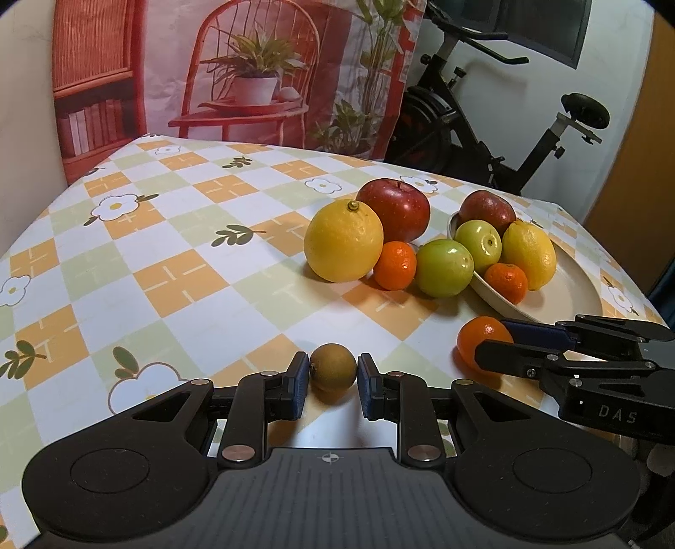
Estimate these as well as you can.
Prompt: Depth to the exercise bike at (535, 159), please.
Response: 0.953 m

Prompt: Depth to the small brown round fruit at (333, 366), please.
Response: 0.146 m

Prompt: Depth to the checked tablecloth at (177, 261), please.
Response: 0.223 m

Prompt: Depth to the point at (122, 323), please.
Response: 0.171 m

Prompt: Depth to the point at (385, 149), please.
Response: 1.330 m

